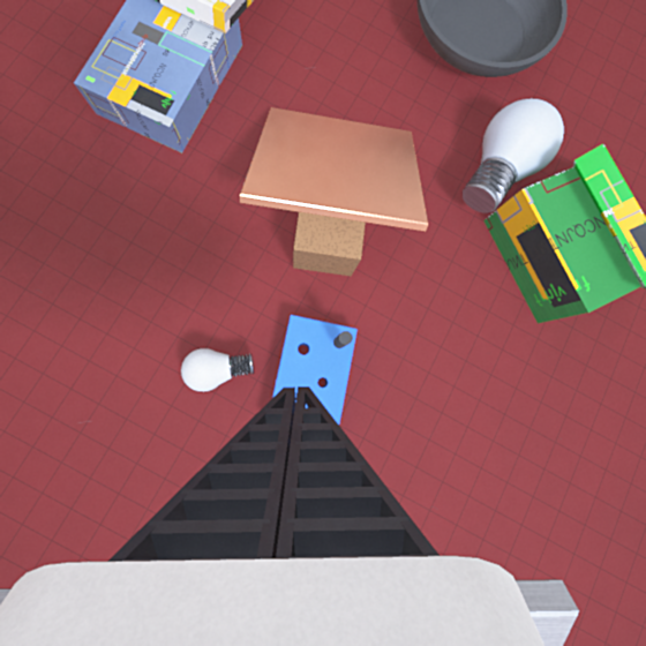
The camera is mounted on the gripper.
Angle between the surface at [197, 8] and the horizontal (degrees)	76
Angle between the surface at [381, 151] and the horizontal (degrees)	30
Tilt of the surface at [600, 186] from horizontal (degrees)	41
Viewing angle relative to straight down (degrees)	9
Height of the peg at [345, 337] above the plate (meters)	0.03
